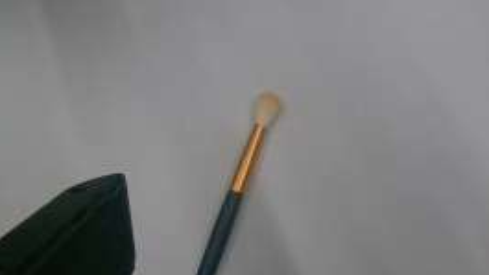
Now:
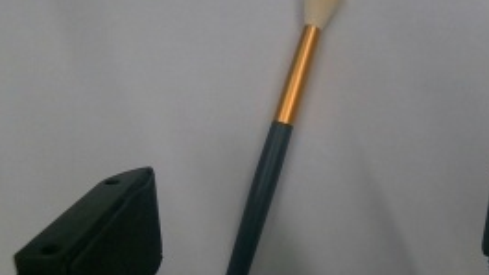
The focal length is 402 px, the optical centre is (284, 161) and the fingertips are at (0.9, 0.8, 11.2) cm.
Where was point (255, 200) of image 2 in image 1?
[213, 246]
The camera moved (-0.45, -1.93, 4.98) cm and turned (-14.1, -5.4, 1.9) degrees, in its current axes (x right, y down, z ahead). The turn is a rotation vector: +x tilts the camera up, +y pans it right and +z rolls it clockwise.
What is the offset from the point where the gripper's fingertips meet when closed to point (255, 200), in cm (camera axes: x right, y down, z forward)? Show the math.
Match in image 1: (213, 246)
Lens distortion: small
With the camera's turn undone = (213, 246) rotated by (14.1, 5.4, -1.9) degrees = (254, 147)
Disparity in y = 147 - 200 = -53 px
Pixels from centre = 147 - 161 = -14 px
Depth = (focal length * move down - pixels from centre * move ahead) / disparity = (402 * (-1.93) - (-14) * 4.98) / (-53) = (-775.86 - (-69.72)) / (-53) = -706.14 / (-53) = 13.3 cm
Right of the camera = (x - centre x) * depth / focal length = (255 - 284) * 13.3 / 402 = -1.0 cm
Down from the camera = (y - centre y) * depth / focal length = (200 - 161) * 13.3 / 402 = 1.3 cm
Offset = (right, down, depth) - fingertips = (-1.0, 1.3, 13.3) - (0.9, 0.8, 11.2) = (-1.9, 0.5, 2.1) cm
Is that point where the fingertips would close? no
